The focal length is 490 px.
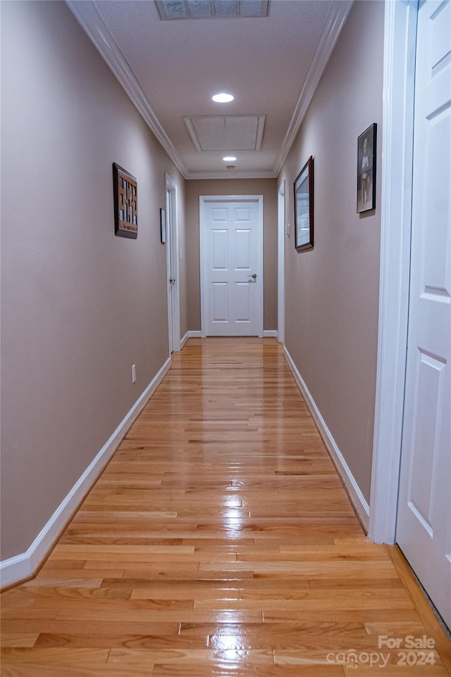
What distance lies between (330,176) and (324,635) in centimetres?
238

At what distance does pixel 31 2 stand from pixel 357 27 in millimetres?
1386

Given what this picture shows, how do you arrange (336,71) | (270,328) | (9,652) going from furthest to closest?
(270,328) > (336,71) > (9,652)

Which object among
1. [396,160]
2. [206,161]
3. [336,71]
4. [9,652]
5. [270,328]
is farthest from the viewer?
[270,328]

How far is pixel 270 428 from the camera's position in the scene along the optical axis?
3.39 m

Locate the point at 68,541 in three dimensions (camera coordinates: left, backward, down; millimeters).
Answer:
(651, -2039, 844)

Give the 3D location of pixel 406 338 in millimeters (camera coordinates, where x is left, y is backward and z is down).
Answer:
(-668, -1807, 1)

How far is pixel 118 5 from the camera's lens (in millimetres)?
2385

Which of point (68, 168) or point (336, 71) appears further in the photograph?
point (336, 71)

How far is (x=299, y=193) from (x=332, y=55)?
161 cm

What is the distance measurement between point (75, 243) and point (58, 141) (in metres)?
0.45

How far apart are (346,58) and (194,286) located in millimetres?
5081

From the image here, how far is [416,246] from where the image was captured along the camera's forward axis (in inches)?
67.7

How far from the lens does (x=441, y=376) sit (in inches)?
60.1

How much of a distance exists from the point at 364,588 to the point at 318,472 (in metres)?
0.98

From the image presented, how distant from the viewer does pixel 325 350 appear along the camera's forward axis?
3.14m

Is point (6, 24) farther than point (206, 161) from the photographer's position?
No

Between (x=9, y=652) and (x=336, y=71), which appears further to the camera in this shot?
(x=336, y=71)

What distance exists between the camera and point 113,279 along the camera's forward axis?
3.07 metres

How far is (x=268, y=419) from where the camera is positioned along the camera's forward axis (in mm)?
3586

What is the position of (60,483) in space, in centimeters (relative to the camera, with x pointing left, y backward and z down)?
(71, -211, 62)

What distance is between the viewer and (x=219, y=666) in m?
1.40

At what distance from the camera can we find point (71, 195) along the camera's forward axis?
7.48ft
